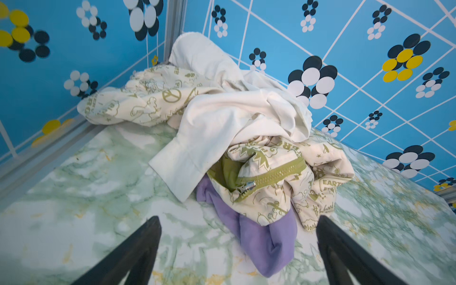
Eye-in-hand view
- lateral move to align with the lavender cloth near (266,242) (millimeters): right: 46
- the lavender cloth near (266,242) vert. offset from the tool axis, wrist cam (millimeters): down: 157
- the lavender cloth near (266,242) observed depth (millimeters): 238
